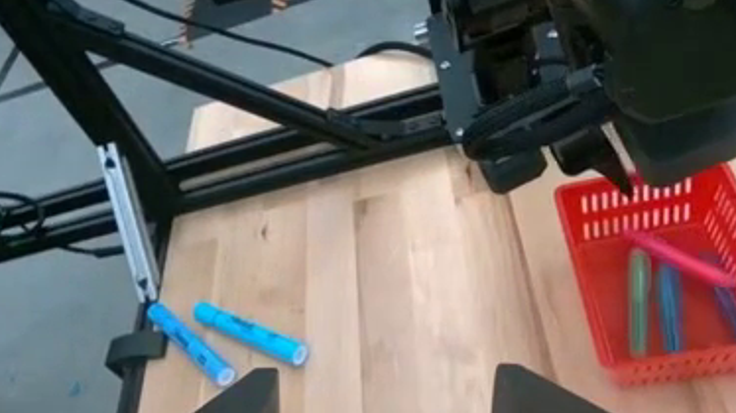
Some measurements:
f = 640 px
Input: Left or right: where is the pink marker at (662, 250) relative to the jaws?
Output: Aligning the TCP with the pink marker at (662, 250) requires a shift to the right.
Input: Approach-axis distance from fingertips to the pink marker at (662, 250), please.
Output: The fingertips would draw level with the pink marker at (662, 250) after a forward move of 33.4 centimetres.
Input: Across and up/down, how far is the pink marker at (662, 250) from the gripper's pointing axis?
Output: The alignment correction needed for the pink marker at (662, 250) in the tool frame is 22.4 centimetres right and 8.0 centimetres down.
